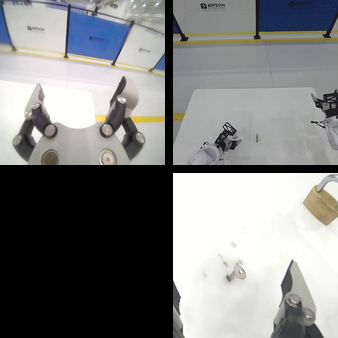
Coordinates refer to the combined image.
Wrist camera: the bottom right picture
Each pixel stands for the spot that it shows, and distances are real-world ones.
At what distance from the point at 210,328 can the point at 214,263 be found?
0.277ft

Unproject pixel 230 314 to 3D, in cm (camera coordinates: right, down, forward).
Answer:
(-3.2, 7.5, 17.2)

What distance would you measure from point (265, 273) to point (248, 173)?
0.501 feet

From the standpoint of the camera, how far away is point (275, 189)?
21.0 cm

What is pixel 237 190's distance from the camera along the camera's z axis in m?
0.208

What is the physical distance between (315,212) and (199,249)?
162 millimetres

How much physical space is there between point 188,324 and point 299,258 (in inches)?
6.65

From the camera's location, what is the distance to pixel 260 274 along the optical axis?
0.184 m

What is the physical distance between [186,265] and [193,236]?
42mm

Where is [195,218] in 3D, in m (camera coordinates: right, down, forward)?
(-0.088, -0.055, 0.197)

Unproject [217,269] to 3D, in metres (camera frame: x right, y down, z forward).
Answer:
(-0.050, 0.018, 0.183)

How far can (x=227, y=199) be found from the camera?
0.204 m

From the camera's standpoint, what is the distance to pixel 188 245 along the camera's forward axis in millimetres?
189

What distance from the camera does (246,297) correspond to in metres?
0.177

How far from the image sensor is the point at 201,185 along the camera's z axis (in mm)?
209

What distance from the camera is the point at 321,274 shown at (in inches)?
7.41

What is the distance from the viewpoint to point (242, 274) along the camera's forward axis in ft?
0.583

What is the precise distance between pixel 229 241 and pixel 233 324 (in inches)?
4.30
